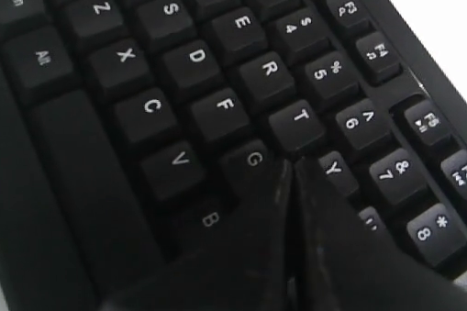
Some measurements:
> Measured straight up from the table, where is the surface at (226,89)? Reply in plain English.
It's 1.0 in up.
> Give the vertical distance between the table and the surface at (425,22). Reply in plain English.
It's 0.0 in up.
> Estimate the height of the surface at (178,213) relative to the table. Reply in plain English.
Its height is 0.9 in.
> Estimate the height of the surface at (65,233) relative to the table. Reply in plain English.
Its height is 0.8 in.
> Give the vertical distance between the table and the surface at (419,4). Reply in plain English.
Its height is 0.0 in.
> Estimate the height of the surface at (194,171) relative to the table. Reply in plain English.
Its height is 0.9 in.
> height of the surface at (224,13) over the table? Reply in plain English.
Its height is 0.8 in.
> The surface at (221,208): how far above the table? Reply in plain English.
Its height is 0.9 in.
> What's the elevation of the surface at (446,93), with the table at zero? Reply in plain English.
Its height is 0.9 in.
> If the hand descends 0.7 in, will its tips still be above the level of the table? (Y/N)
Y
